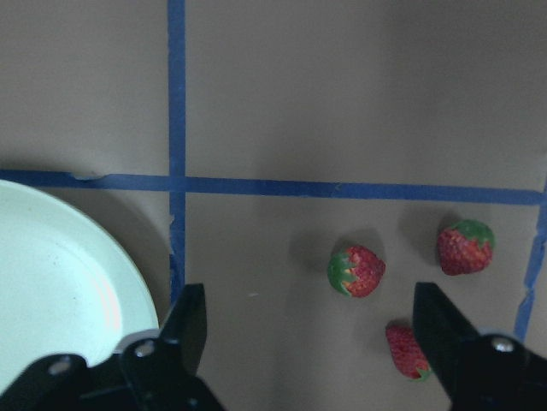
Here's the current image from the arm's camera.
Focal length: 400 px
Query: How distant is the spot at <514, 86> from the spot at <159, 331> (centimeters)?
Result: 23.9 centimeters
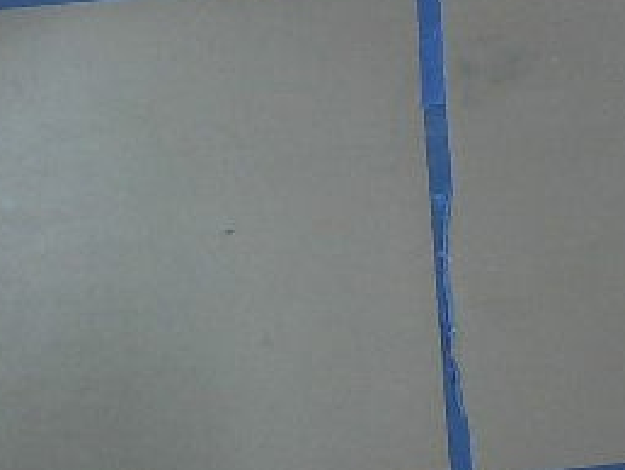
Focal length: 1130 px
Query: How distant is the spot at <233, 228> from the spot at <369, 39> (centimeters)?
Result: 10.0 centimeters
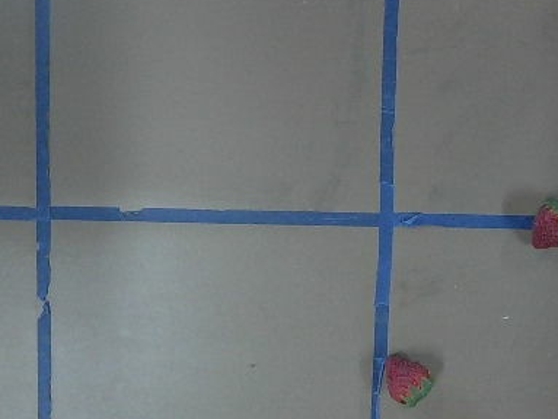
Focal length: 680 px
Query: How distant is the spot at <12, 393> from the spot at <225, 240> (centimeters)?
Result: 19.4 centimeters
